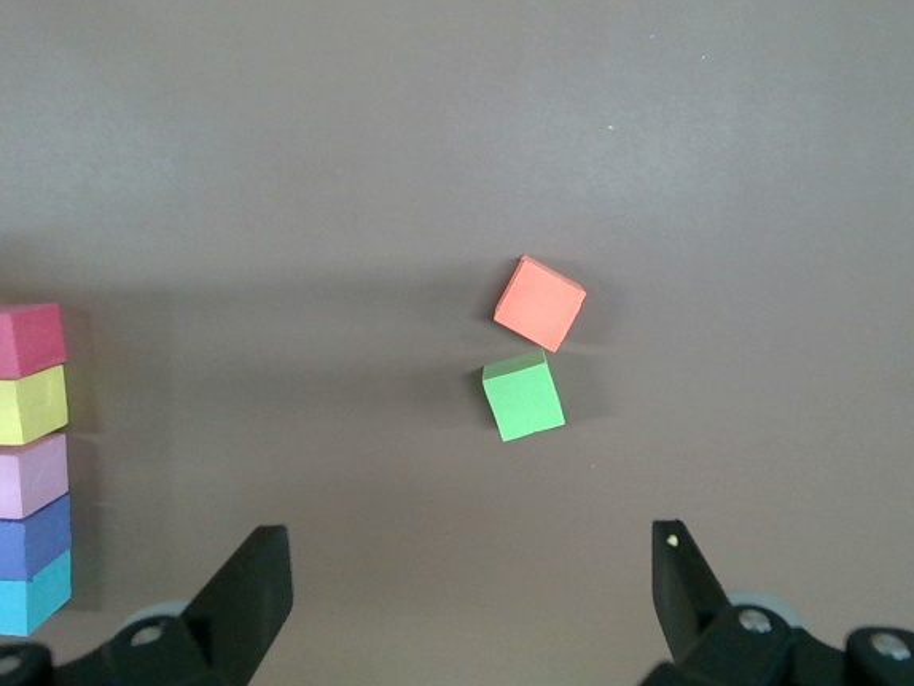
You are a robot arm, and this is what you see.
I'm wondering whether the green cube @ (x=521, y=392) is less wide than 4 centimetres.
no
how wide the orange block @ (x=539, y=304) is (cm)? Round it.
I'd put it at 6 centimetres.
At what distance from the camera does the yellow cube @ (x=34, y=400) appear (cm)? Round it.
Maybe 57 centimetres.
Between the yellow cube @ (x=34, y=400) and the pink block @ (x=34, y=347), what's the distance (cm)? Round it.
Best guess: 5 centimetres.
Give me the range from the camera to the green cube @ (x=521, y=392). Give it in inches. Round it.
Maybe 21 inches.
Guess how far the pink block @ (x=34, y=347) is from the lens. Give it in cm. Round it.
It's 56 centimetres away.
